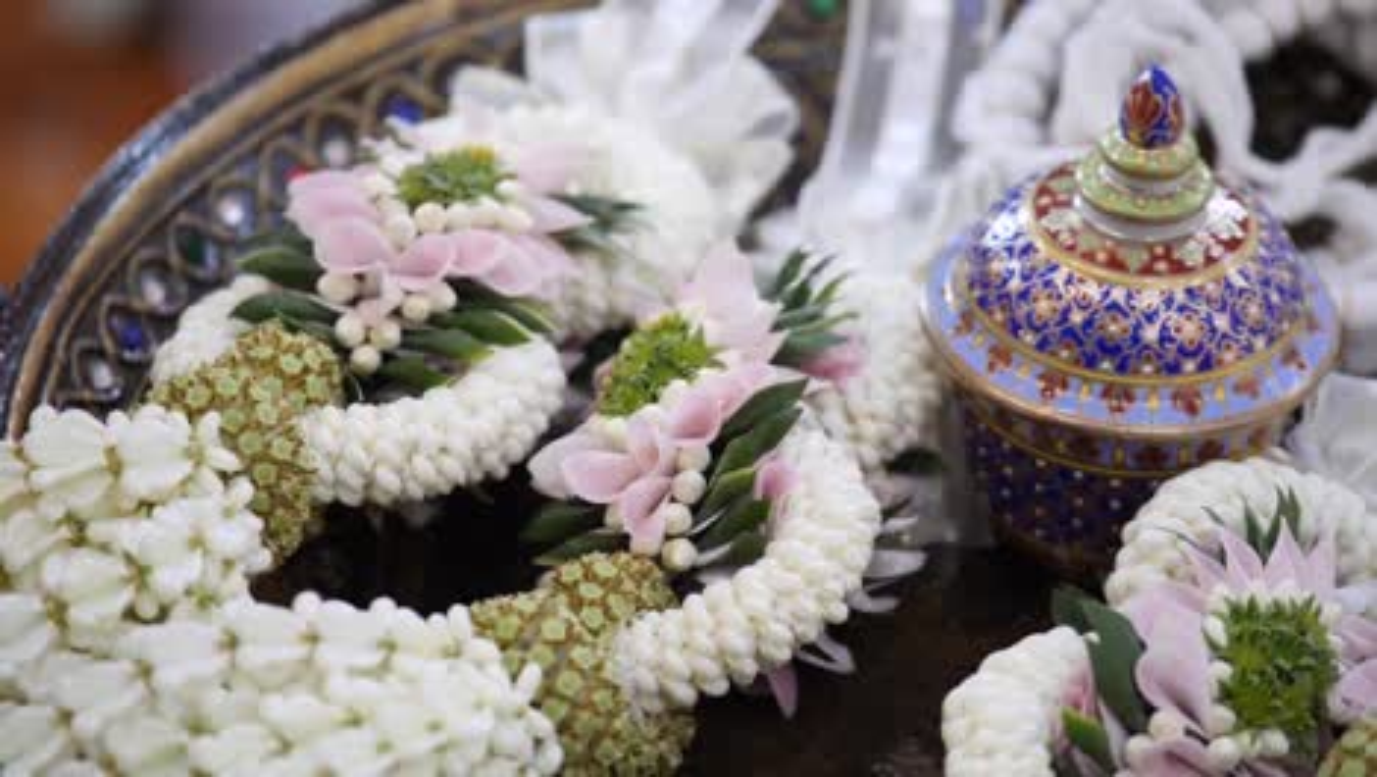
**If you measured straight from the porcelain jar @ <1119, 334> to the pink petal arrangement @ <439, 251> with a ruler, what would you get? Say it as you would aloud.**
fifteen centimetres

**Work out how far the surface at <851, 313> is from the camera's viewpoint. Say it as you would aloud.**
sixty-nine centimetres

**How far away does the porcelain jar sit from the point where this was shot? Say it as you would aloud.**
sixty-five centimetres

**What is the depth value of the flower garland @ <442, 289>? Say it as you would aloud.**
sixty-seven centimetres

